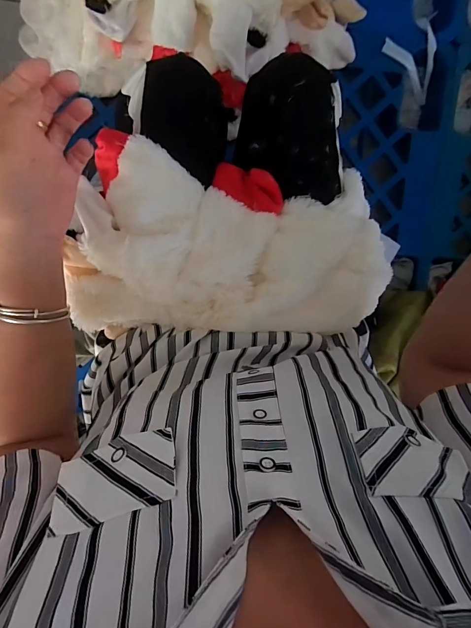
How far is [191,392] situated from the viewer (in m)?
0.288

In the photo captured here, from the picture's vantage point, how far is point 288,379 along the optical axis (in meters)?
0.297

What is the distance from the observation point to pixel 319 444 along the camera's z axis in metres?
0.249

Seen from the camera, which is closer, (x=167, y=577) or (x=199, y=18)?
(x=167, y=577)

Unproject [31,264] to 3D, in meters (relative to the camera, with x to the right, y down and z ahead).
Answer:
(-0.177, -0.043, 0.295)

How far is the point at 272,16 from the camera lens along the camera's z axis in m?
0.609

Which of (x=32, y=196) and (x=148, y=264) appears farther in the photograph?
(x=148, y=264)

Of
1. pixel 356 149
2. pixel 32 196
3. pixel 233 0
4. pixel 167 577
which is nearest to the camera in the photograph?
pixel 167 577

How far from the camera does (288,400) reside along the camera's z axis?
0.919 ft

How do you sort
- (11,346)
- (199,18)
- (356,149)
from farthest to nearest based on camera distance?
(356,149)
(199,18)
(11,346)

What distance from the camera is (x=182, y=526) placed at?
19.5 centimetres

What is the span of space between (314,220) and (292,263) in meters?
0.058

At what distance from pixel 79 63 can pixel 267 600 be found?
0.885 metres

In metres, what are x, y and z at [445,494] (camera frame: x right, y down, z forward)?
(0.135, 0.116, 0.218)

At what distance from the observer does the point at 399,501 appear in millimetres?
214

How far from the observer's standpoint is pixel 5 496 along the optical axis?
0.261 m

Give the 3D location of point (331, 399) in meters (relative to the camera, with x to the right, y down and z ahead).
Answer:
(0.078, 0.070, 0.276)

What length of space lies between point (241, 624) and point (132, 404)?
17.4 cm

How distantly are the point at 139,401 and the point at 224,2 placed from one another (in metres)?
0.680

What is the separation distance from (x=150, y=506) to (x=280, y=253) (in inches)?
11.35

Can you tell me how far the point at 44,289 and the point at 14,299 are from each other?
25 mm

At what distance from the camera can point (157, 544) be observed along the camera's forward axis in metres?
0.191

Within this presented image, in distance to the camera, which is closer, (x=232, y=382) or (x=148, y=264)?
(x=232, y=382)
